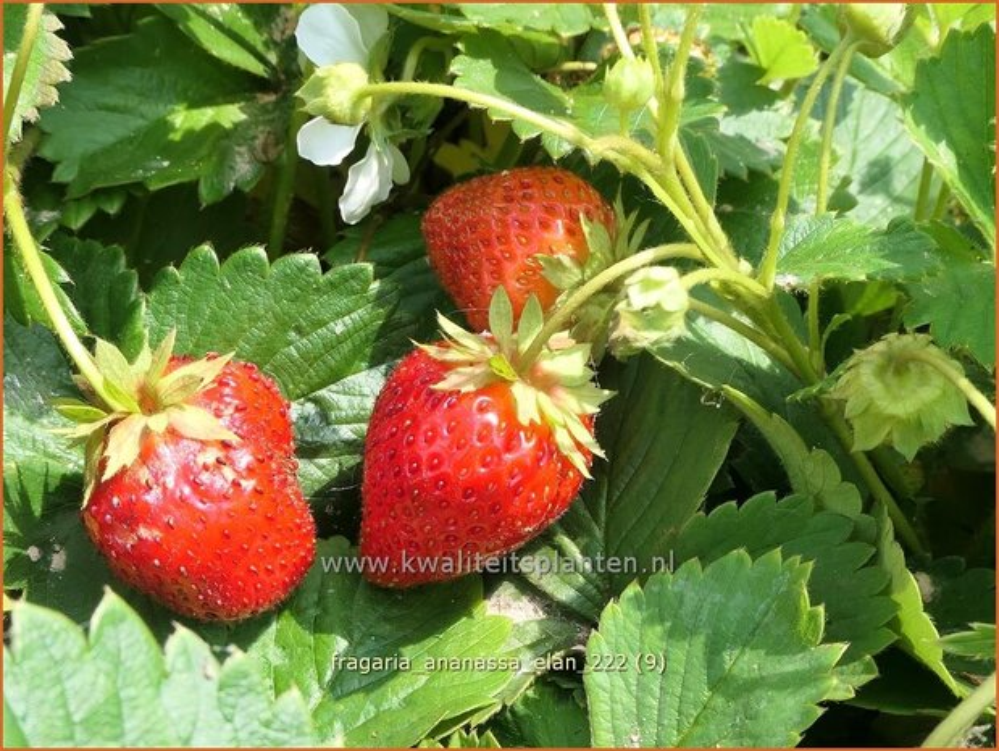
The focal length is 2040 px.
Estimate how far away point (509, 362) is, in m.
0.263
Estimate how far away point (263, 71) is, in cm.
31.9
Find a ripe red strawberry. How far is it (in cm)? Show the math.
Position in the image: (473, 454)
Edge pixels: (367, 577), (573, 344)
Size in the image = √((573 − 367)² + (577 − 344)²) = 311 px
True size ≈ 4.0 cm
Distance from the camera = focal length × true size ÷ size in the image = 2040 × 4.0 ÷ 311 = 26.2 cm
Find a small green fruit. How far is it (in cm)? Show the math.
Position in the image: (901, 394)
Edge pixels: (831, 391), (964, 398)
Size in the image = √((964 − 831)² + (398 − 391)²) = 133 px
True size ≈ 1.7 cm
Distance from the camera = focal length × true size ÷ size in the image = 2040 × 1.7 ÷ 133 = 26.1 cm
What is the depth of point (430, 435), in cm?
26.4
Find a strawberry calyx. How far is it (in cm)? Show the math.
Position in the image: (526, 378)
Edge pixels: (438, 314), (602, 453)
Size in the image = √((602 − 438)² + (453 − 314)²) = 215 px
True size ≈ 2.8 cm
Distance from the camera = focal length × true size ÷ size in the image = 2040 × 2.8 ÷ 215 = 26.6 cm
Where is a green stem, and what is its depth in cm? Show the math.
Position in the image: (791, 162)
Edge pixels: (762, 281), (846, 36)
Size in the image = √((846 − 762)² + (281 − 36)²) = 259 px
True size ≈ 3.4 cm
Distance from the camera = focal length × true size ÷ size in the image = 2040 × 3.4 ÷ 259 = 26.8 cm
